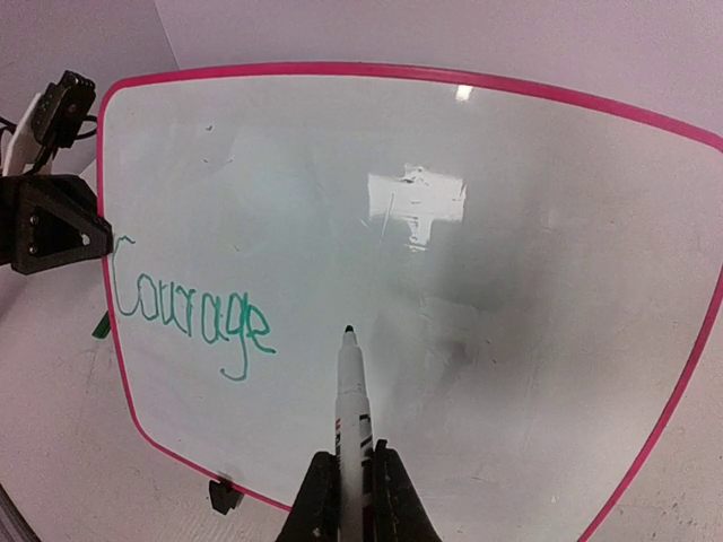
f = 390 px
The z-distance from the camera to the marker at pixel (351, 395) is 0.114 metres.
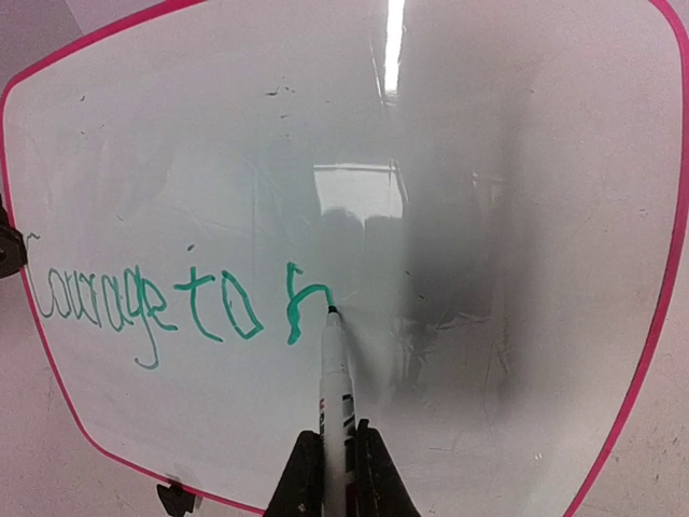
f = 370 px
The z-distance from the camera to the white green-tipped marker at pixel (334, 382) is 0.105 metres.
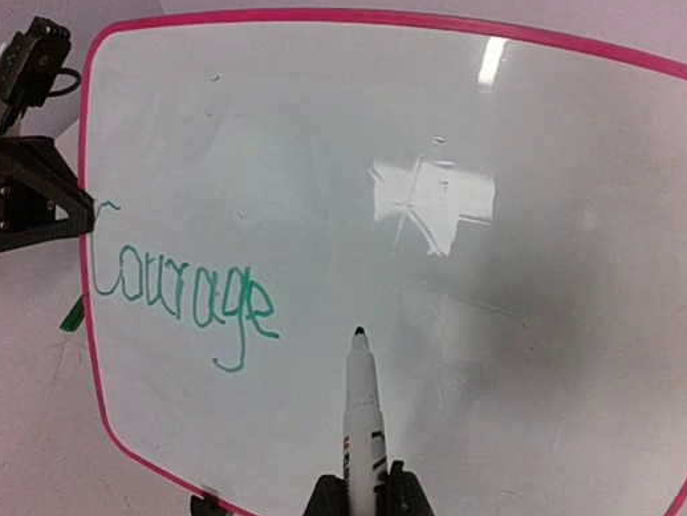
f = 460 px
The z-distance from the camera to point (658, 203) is 0.137 metres.
